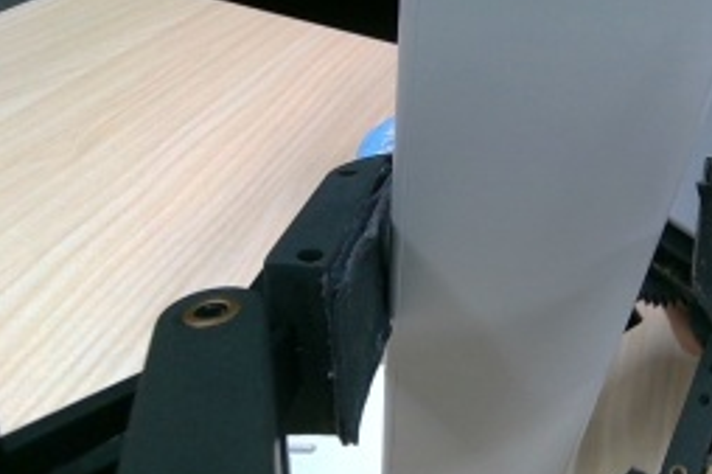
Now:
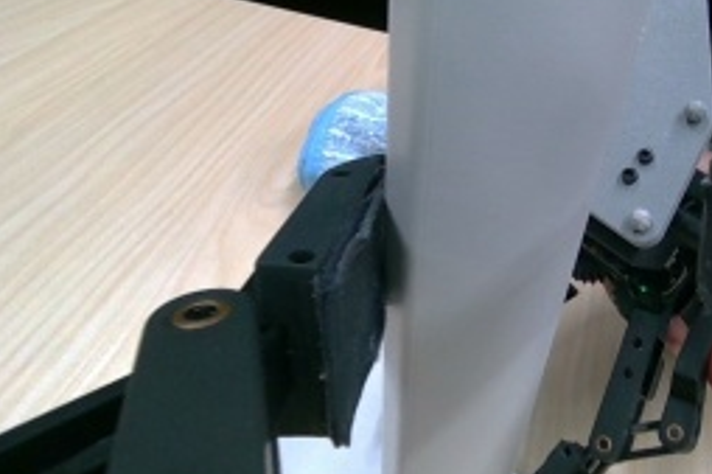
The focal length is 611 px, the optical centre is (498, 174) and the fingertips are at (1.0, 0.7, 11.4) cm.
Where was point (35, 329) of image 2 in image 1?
[98, 336]
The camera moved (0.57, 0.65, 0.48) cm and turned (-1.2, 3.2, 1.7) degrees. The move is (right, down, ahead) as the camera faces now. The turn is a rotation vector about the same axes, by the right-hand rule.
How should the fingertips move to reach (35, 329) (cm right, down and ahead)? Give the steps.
In image 1: (98, 336)
Lens distortion: small, but the parallax is too slight for a reliable depth
Estimated depth: about 25.9 cm
Right of the camera: about -19.9 cm
Down from the camera: about 6.7 cm
From the fingertips = (right, down, depth) - fingertips = (-19.9, 6.7, 25.9) - (1.0, 0.7, 11.4) = (-20.9, 6.0, 14.5) cm
Is that point where the fingertips would close? no
